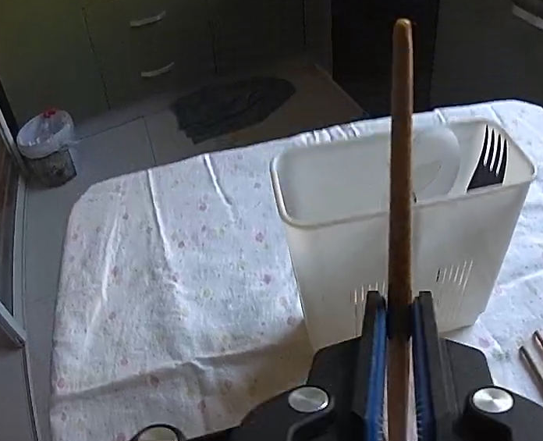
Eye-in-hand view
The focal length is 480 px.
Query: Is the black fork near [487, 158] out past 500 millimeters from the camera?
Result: Nope.
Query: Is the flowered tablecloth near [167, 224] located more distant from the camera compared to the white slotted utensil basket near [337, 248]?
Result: Yep.
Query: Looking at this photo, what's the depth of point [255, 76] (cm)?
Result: About 204.6 centimeters from the camera.
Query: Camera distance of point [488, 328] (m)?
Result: It's about 0.345 meters away.
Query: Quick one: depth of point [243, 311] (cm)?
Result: Around 39.2 centimeters.
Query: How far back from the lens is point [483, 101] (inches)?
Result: Around 39.4 inches.
